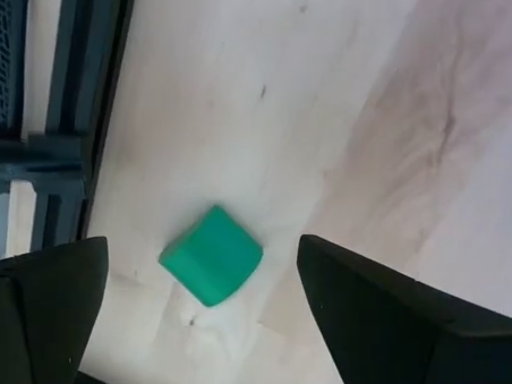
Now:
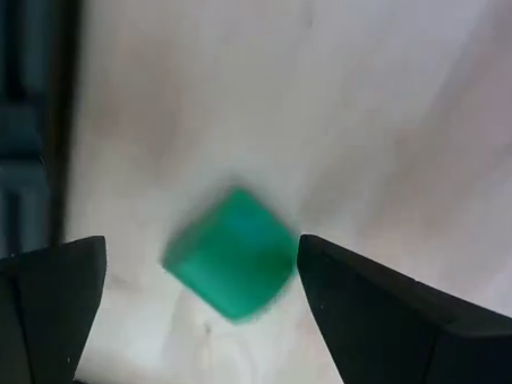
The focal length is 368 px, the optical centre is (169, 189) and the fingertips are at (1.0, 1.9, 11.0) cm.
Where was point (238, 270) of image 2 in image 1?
[214, 264]
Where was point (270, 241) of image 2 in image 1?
[237, 244]
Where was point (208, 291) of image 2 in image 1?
[193, 284]
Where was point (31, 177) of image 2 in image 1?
[72, 186]
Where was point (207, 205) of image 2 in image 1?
[194, 217]
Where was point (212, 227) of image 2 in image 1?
[196, 231]
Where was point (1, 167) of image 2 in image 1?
[50, 178]
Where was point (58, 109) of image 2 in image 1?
[94, 141]
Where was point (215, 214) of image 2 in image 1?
[199, 223]
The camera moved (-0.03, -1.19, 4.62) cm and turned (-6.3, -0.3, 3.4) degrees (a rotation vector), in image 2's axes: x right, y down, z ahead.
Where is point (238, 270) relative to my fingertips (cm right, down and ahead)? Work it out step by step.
In image 1: (214, 264)
Lens distortion: small
With the camera's turn undone = (214, 264) rotated by (6.3, 0.3, -3.4) degrees = (218, 220)
Parallax in y = 220 − 270 = -50 px
Pixels from centre = 220 − 189 = 31 px
Depth = (focal length × move down − pixels from centre × move ahead) / parallax = (368 × (-1.19) − 31 × 4.62) / (-50) = (-437.92 − 143.22) / (-50) = -581.14 / (-50) = 11.6 cm
Right of the camera = (x − centre x) × depth / focal length = (238 − 169) × 11.6 / 368 = 2.2 cm
Down from the camera = (y − centre y) × depth / focal length = (270 − 189) × 11.6 / 368 = 2.6 cm
From the fingertips = (right, down, depth) − fingertips = (2.2, 2.6, 11.6) − (1.0, 1.9, 11.0) = (1.2, 0.7, 0.6) cm
Is that point where the fingertips would close? yes
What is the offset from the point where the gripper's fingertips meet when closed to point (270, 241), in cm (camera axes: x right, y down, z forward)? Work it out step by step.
In image 1: (237, 244)
Lens distortion: small
With the camera's turn undone = (237, 244) rotated by (6.3, 0.3, -3.4) degrees = (240, 199)
Parallax in y = 199 − 241 = -42 px
Pixels from centre = 199 − 189 = 10 px
Depth = (focal length × move down − pixels from centre × move ahead) / parallax = (368 × (-1.19) − 10 × 4.62) / (-42) = (-437.92 − 46.2) / (-42) = -484.12 / (-42) = 11.5 cm
Right of the camera = (x − centre x) × depth / focal length = (270 − 169) × 11.5 / 368 = 3.2 cm
Down from the camera = (y − centre y) × depth / focal length = (241 − 189) × 11.5 / 368 = 1.6 cm
From the fingertips = (right, down, depth) − fingertips = (3.2, 1.6, 11.5) − (1.0, 1.9, 11.0) = (2.2, -0.3, 0.5) cm
Is that point where the fingertips would close? maybe
